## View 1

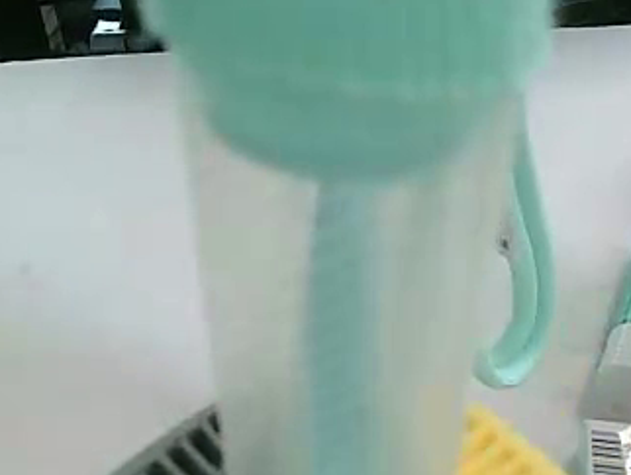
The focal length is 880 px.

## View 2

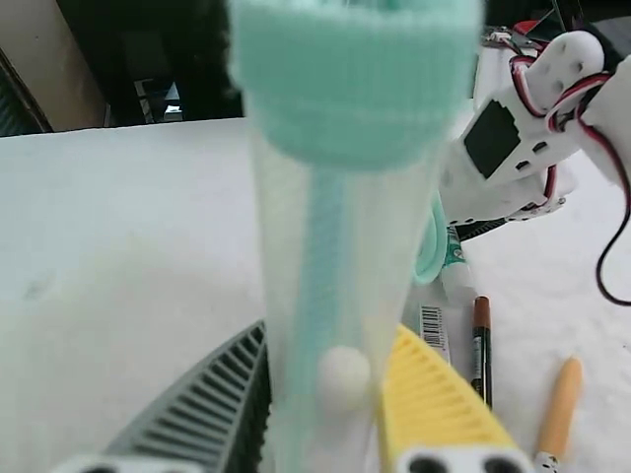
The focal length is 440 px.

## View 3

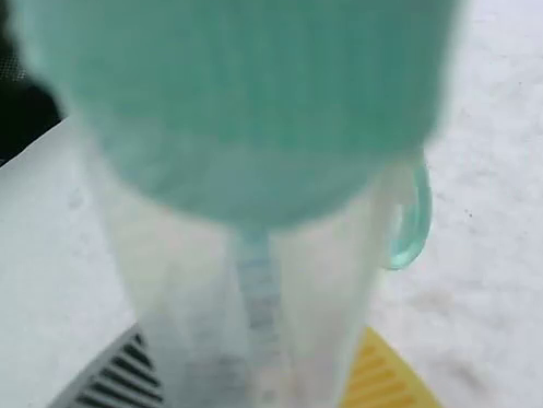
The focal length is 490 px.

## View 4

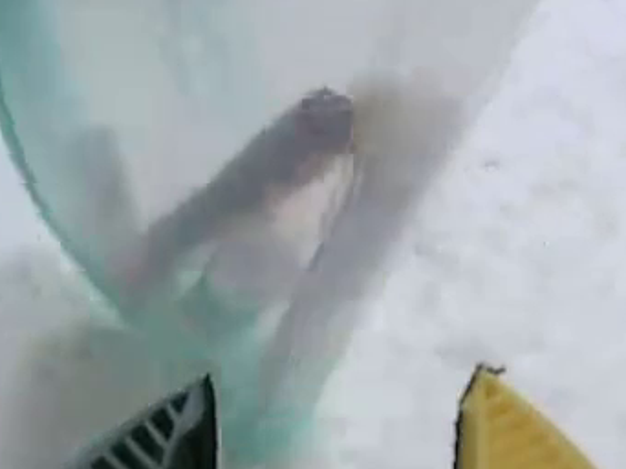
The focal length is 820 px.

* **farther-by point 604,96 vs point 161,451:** 8.6 inches
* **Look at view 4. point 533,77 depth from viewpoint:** 13.4 inches
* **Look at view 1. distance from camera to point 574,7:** 25.4 inches
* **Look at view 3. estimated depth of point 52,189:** 14.9 inches
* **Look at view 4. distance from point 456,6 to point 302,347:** 7.2 inches
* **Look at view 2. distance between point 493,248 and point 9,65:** 37.4 inches
